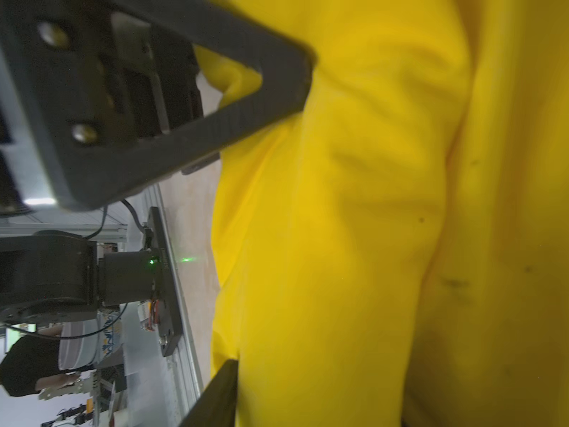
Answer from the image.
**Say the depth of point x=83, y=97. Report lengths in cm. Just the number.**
6.9

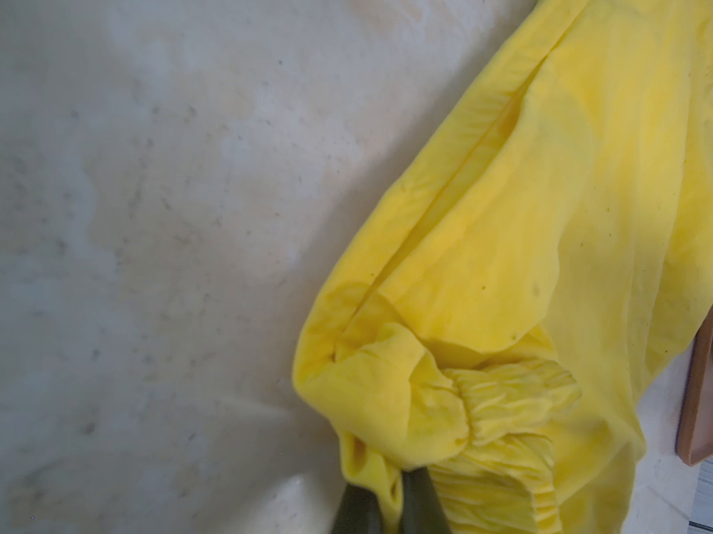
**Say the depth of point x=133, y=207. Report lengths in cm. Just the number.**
6.9

